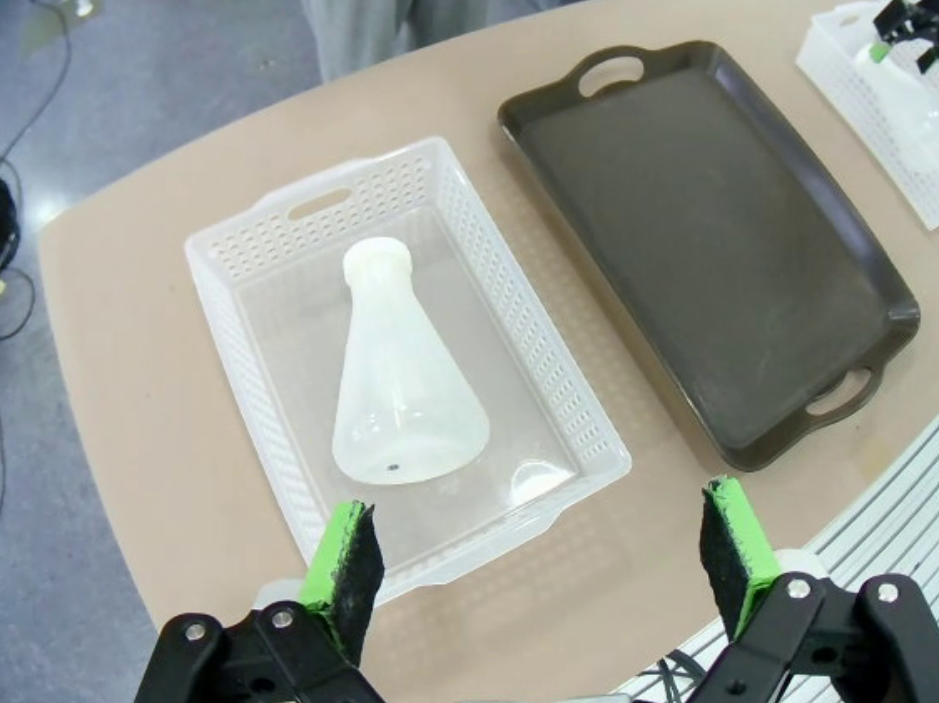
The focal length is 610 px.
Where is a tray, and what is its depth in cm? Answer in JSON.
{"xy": [266, 268], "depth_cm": 46.5}
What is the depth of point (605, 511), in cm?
44.6
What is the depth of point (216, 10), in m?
1.66
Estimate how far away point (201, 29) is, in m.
1.63
